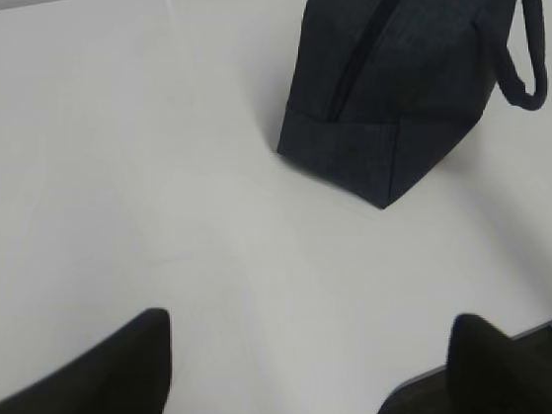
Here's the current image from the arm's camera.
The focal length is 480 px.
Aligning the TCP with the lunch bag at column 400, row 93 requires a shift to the right.
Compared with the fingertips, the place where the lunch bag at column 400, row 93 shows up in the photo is higher.
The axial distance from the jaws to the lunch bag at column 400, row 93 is 23.3 cm.
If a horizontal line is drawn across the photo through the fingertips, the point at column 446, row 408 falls below it.
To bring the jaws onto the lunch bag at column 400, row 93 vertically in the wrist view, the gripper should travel 2.8 cm up.
